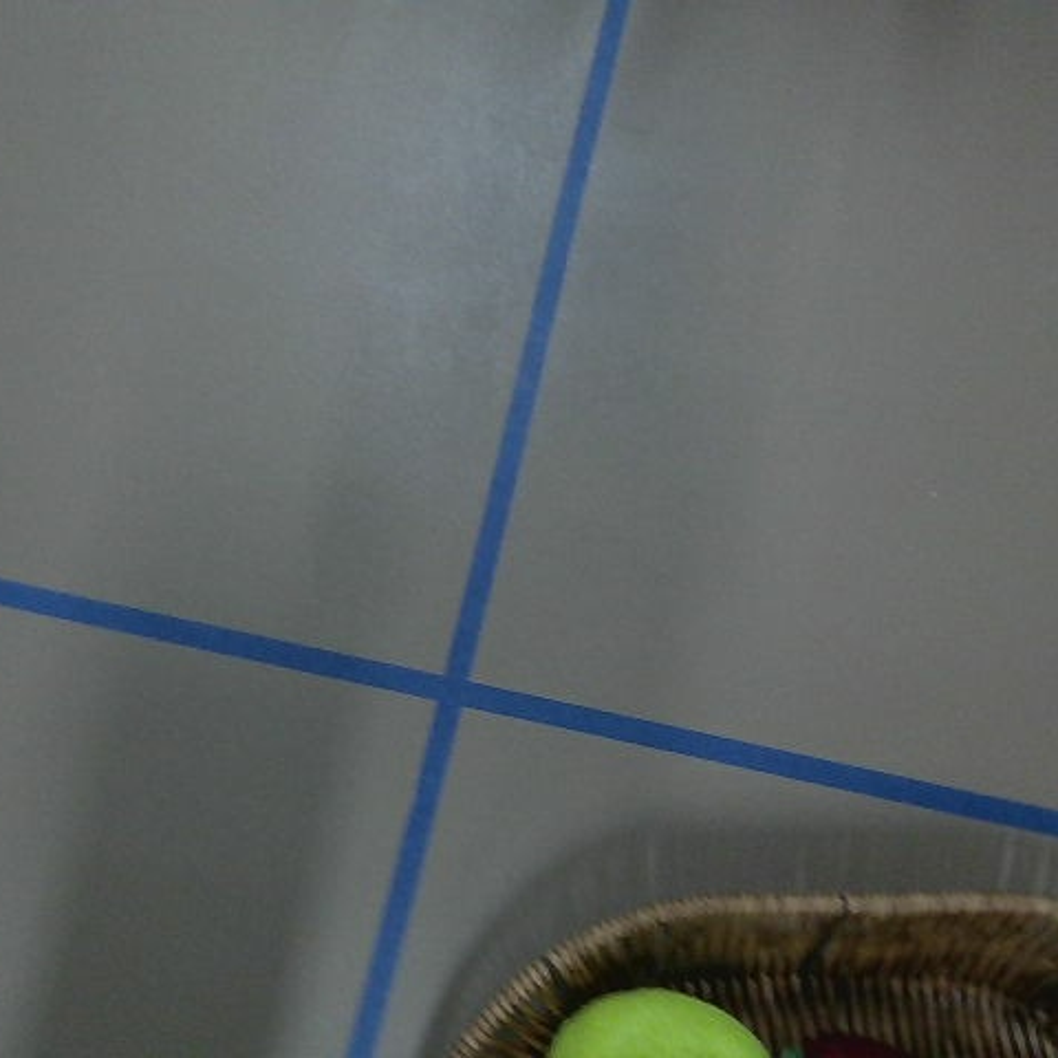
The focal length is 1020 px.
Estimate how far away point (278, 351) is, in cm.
37.7
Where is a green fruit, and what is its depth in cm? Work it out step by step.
Position in the image: (644, 1023)
Edge pixels: (563, 1022), (741, 1022)
Size in pixels = 741 - 563 = 178 px
Real size ≈ 5.3 cm
Distance = focal length * real size / size in pixels = 1020 * 5.3 / 178 = 30.4 cm
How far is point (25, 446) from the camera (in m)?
0.37
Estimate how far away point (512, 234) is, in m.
0.39
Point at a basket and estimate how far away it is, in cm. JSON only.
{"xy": [957, 975], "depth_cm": 33.0}
